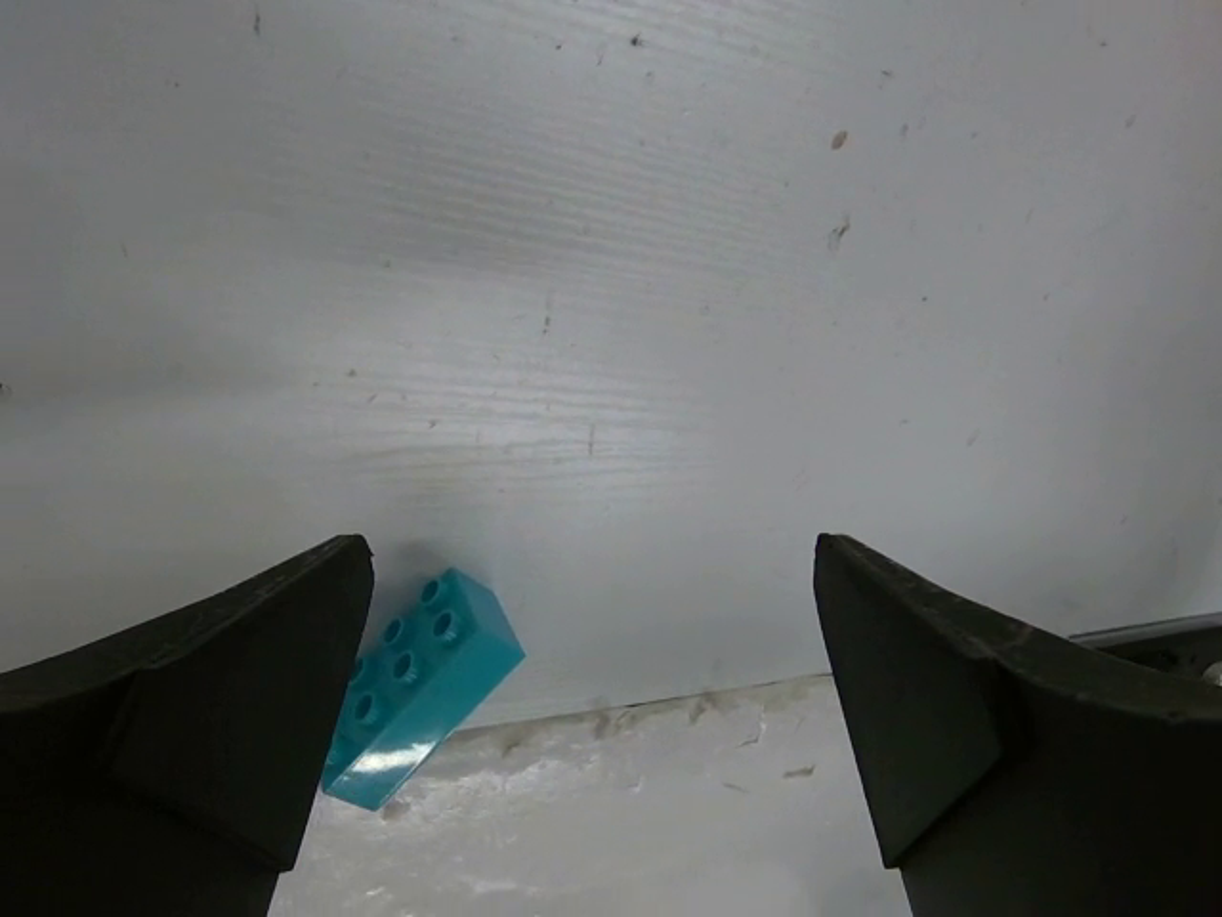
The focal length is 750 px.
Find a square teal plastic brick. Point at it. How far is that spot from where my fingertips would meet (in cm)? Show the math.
Where the fingertips would meet: pixel (587, 551), depth ≈ 14.9 cm
Square teal plastic brick: pixel (443, 654), depth ≈ 20.3 cm
Forward = object depth - fingertip depth = 20.3 - 14.9 = 5.4 cm
Right of the fingertips ≈ -4.1 cm
Down from the fingertips ≈ 3.4 cm
Total distance = √(forward² + right² + down²) = √(5.4² + (-4.1)² + 3.4²) = 7.6 cm
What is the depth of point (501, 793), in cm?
27.4
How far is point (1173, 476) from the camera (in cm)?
38.7
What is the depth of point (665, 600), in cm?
26.8
